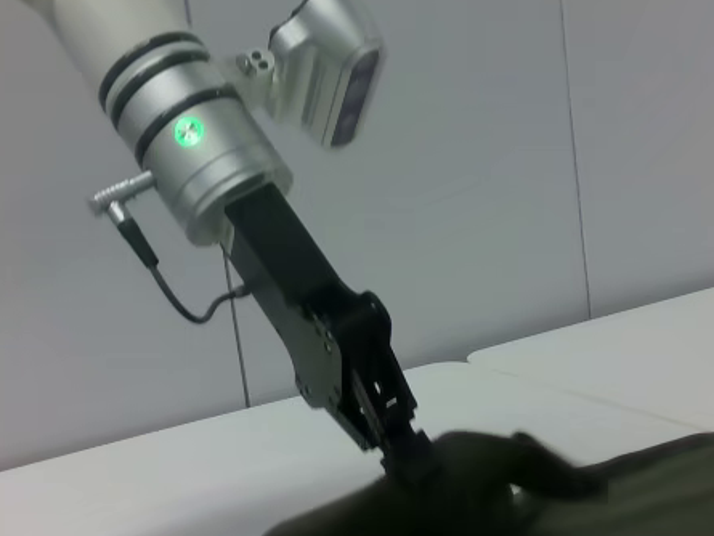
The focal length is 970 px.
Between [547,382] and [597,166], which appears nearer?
[547,382]

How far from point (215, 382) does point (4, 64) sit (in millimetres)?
319

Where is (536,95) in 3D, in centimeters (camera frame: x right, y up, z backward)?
(18.0, 17.4, -98.4)

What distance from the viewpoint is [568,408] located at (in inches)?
29.47

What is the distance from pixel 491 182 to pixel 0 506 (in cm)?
54.1

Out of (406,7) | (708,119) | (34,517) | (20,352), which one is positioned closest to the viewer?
(34,517)

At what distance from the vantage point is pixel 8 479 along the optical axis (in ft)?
2.461

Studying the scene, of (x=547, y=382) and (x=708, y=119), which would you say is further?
(x=708, y=119)

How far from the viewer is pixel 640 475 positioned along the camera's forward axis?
58.7 centimetres

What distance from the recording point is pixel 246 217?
1.464ft

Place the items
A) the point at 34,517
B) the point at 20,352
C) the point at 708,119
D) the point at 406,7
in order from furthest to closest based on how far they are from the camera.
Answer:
the point at 708,119 > the point at 406,7 > the point at 20,352 > the point at 34,517

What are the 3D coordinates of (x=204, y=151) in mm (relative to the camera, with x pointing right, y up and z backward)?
(-70, 53, -443)

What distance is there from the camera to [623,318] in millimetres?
1011

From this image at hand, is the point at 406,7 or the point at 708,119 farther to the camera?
the point at 708,119

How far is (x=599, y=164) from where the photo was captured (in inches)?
40.41

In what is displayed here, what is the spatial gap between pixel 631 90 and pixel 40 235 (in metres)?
0.619

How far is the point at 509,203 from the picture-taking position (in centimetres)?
98.2

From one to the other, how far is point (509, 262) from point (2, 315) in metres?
0.490

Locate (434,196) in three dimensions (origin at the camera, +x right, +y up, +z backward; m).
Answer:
(0.075, 0.069, -0.943)

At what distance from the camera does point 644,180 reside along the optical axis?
3.459 feet

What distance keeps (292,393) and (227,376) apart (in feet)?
0.210

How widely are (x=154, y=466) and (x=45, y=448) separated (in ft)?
0.385

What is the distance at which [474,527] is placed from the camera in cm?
52.5
